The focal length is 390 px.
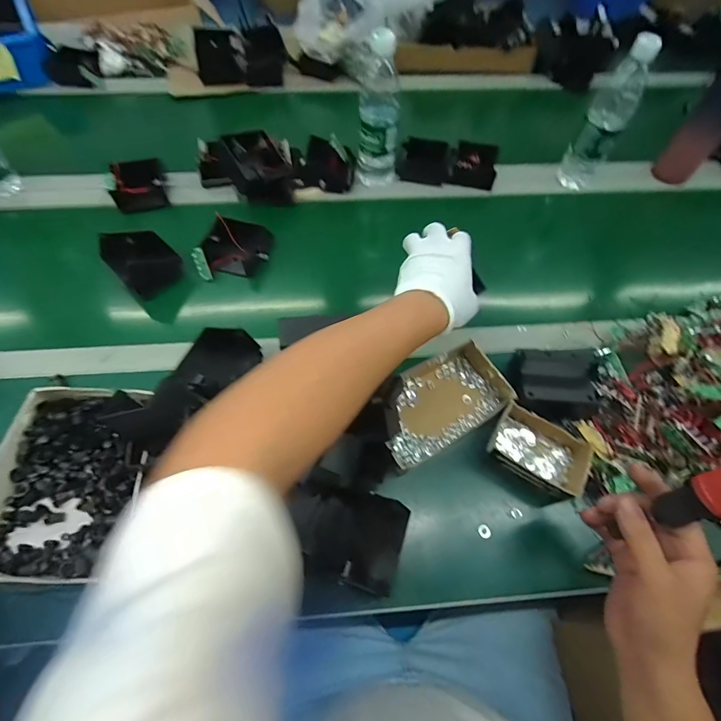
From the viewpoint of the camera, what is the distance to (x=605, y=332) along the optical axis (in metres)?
0.559

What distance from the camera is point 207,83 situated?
0.861 m

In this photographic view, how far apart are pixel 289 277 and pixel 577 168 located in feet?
1.952

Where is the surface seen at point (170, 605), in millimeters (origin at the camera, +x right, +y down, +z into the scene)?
(-73, 94, 149)

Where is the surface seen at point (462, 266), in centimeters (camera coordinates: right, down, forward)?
(11.6, -10.7, 44.4)

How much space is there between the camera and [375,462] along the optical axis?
1.422 ft

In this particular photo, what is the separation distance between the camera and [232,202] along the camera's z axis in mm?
700

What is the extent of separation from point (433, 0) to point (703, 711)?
46.50 inches

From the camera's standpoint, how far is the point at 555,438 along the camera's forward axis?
48.2cm

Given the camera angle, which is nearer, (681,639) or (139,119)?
(681,639)

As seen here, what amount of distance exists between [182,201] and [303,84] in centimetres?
44.1

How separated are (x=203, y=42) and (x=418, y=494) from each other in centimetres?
100.2

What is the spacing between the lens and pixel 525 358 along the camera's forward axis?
478 mm

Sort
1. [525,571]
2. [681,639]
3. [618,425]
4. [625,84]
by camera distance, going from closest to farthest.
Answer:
1. [681,639]
2. [525,571]
3. [618,425]
4. [625,84]

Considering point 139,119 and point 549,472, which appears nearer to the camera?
point 549,472

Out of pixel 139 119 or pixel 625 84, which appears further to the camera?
pixel 139 119

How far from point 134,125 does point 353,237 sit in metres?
0.588

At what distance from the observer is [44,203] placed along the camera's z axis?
28.42 inches

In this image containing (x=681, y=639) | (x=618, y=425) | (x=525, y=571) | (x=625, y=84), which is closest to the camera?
(x=681, y=639)

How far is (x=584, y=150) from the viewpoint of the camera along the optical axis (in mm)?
661

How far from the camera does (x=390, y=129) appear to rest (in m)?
0.638

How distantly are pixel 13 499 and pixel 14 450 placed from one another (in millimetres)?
54

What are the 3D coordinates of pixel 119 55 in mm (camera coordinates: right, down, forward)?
(-531, -673, 857)
